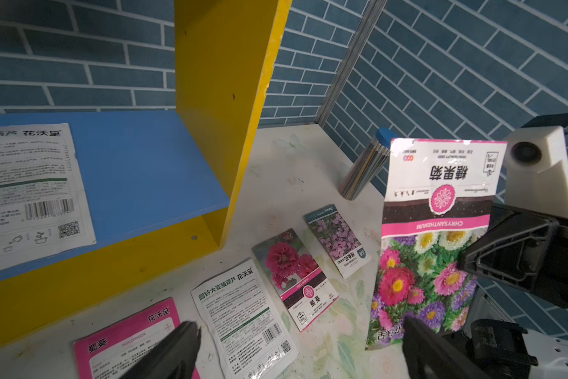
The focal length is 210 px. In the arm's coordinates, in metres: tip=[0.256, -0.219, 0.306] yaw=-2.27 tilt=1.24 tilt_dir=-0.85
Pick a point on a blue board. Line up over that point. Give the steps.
Blue board: at (152, 185)
Spot straight below the gripper: below the image
Error right in the image ≈ -0.140 m
Error up in the image ≈ 0.172 m
Image right, in the arm's axes = (cos(yaw), sin(yaw)) = (cos(-2.27), sin(-2.27)) = (-0.644, -0.765)
Image up, in the arm's axes = (-sin(yaw), cos(yaw)) = (0.765, -0.644)
Move = error right × image right + error up × image up = -0.140 × (-0.644, -0.765) + 0.172 × (0.765, -0.644) = (0.222, -0.004) m
Goal = tip + move = (0.256, -0.219) + (0.222, -0.004) = (0.478, -0.223) m
Distance to move = √(0.222² + (-0.004)²) = 0.222 m
Already lined up (within 0.02 m)? 0.222 ≥ 0.02, so no
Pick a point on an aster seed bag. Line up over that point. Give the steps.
Aster seed bag: at (444, 174)
Spot straight below the gripper: below the image
Error right in the image ≈ 0.098 m
Error up in the image ≈ 0.093 m
Image right, in the arm's axes = (cos(yaw), sin(yaw)) = (cos(-2.27), sin(-2.27)) = (-0.644, -0.765)
Image up, in the arm's axes = (-sin(yaw), cos(yaw)) = (0.765, -0.644)
Move = error right × image right + error up × image up = 0.098 × (-0.644, -0.765) + 0.093 × (0.765, -0.644) = (0.008, -0.135) m
Goal = tip + move = (0.256, -0.219) + (0.008, -0.135) = (0.264, -0.354) m
Distance to move = √(0.008² + (-0.135)²) = 0.135 m
Already lined up (within 0.02 m)? 0.135 ≥ 0.02, so no
